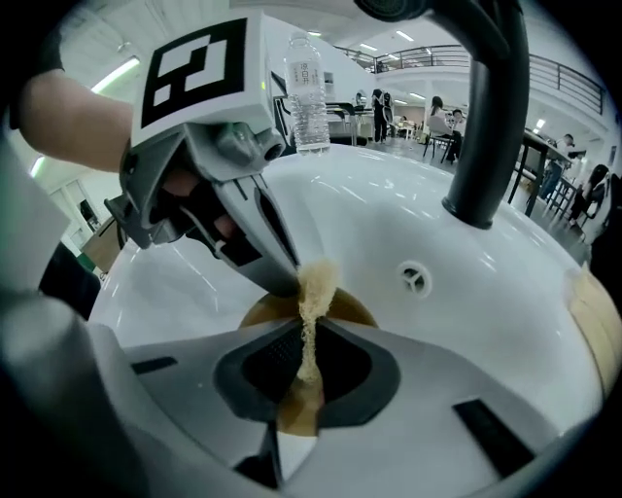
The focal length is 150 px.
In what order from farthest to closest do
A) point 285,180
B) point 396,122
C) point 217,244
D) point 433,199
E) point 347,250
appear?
1. point 396,122
2. point 285,180
3. point 347,250
4. point 433,199
5. point 217,244

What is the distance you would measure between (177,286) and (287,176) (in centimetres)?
20.4

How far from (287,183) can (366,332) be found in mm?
201

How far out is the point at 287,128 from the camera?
187.8cm

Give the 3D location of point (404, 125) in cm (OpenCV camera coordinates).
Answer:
(252.5, -322.0, 291.2)

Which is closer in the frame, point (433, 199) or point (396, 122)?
point (433, 199)

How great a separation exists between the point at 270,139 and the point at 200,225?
0.075 meters

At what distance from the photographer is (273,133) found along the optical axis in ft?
0.293

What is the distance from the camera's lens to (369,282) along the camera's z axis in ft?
0.408

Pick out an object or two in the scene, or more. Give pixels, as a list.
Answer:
- brown bowl [260,312]

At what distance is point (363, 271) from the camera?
0.431ft

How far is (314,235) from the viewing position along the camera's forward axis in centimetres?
20.1

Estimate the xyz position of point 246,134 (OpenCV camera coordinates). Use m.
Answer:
(-0.037, -0.062, 0.067)

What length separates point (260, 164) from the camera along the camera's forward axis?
0.347 ft

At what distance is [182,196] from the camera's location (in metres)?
0.064

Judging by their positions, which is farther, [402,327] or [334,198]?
[334,198]

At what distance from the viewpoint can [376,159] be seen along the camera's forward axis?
0.173 metres

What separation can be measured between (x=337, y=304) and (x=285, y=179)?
18.1 cm
